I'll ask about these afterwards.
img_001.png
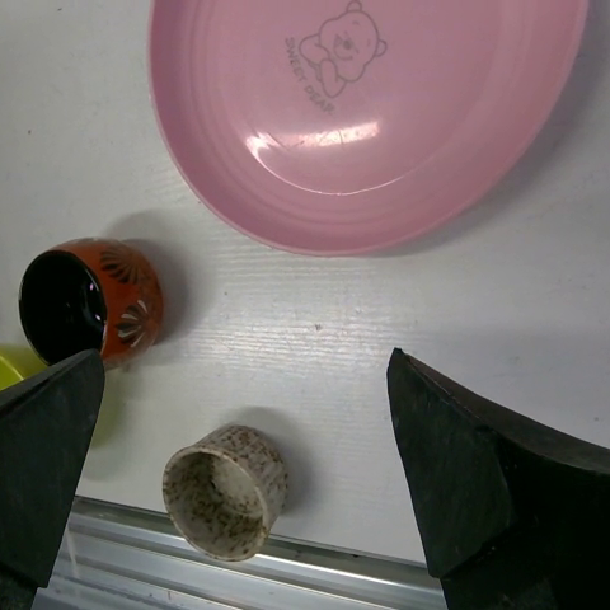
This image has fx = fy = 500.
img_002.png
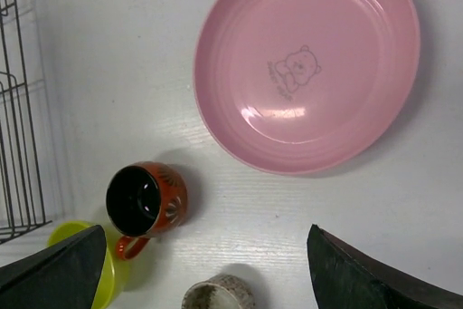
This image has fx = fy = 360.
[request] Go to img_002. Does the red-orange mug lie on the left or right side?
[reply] left
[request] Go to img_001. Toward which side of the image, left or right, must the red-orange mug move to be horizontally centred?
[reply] right
